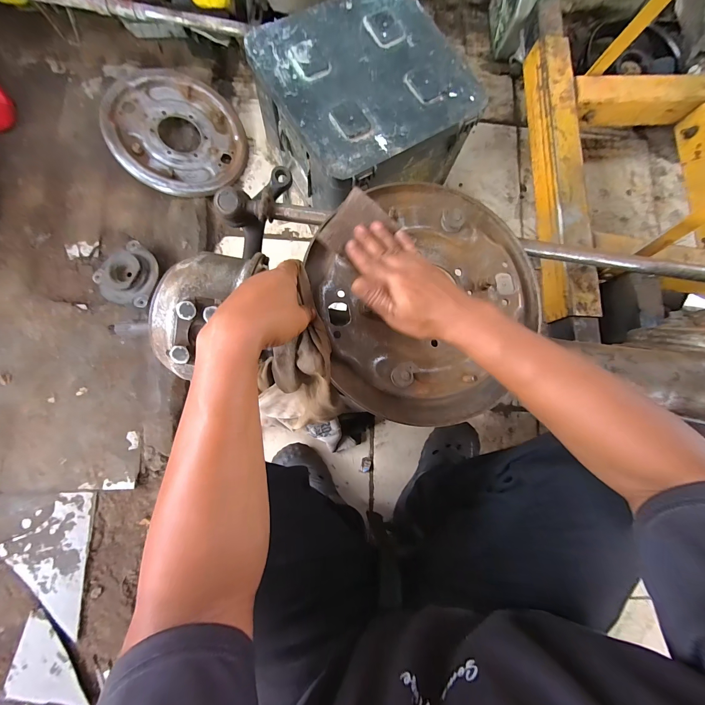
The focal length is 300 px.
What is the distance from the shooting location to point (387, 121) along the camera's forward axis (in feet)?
1.901

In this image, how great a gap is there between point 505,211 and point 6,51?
1.278 meters

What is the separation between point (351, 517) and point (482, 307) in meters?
0.282

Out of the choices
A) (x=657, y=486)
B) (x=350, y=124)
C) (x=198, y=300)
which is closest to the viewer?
(x=657, y=486)

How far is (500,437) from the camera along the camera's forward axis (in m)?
0.718

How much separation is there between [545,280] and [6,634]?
1271 millimetres

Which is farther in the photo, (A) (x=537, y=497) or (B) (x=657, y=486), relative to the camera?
(A) (x=537, y=497)

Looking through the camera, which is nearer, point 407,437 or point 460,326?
point 460,326

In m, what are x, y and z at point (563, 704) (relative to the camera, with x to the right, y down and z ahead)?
(0.120, 0.201, 0.172)

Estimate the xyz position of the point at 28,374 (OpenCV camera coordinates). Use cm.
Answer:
(-67.8, 4.7, 63.3)

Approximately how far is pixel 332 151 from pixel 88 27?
0.759 m

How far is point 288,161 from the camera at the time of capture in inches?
29.07

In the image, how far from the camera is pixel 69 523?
1.929 feet

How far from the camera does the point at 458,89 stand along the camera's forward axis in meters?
0.595

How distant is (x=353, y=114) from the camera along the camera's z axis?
1.872 ft

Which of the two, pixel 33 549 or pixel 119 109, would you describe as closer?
pixel 33 549

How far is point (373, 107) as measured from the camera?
0.581m

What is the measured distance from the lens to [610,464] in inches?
9.90

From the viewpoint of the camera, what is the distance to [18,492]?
59.7 cm

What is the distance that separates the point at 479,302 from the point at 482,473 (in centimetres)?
25.4

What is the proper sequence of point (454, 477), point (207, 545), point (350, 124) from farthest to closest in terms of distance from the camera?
1. point (350, 124)
2. point (454, 477)
3. point (207, 545)

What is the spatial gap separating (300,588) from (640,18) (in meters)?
1.090

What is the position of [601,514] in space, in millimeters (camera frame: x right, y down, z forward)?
(240, 156, 290)
